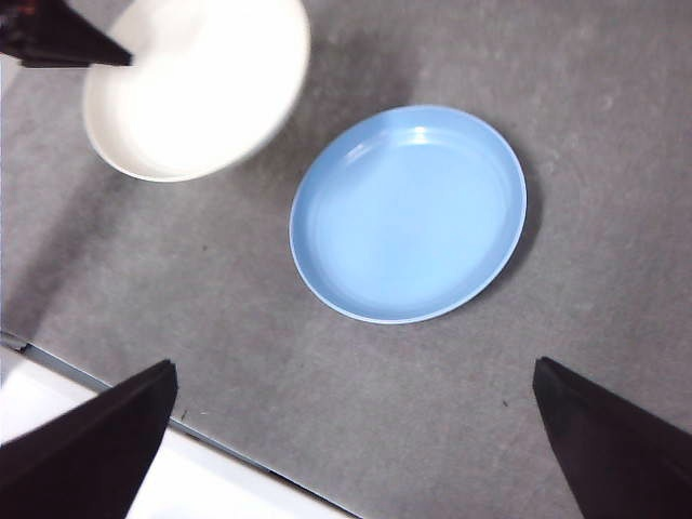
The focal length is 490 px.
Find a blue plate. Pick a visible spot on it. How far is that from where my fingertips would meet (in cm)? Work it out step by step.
Where the fingertips would meet: at (358, 375), depth ≈ 12.3 cm
Blue plate: at (409, 210), depth ≈ 41.9 cm
Ahead = object depth - fingertip depth = 41.9 - 12.3 = 29.6 cm
Right of the fingertips ≈ 4.6 cm
Down from the fingertips ≈ -7.1 cm
Straight-line distance = √(ahead² + right² + down²) = √(29.6² + 4.6² + (-7.1)²) = 30.8 cm
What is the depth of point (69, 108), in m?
0.65
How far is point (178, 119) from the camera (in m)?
0.41
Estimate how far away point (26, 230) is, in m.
0.58
